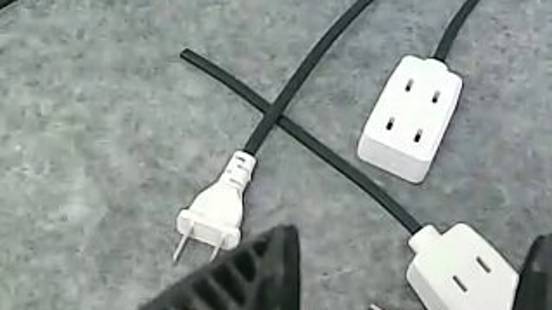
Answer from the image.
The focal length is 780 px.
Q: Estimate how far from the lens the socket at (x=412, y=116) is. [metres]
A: 0.309m.
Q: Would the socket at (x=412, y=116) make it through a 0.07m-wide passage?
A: Yes.
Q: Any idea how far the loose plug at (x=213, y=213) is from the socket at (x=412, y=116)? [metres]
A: 0.085m.
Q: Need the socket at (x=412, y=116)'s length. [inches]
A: 2.0in.
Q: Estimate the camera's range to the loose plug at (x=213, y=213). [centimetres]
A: 28.9cm.
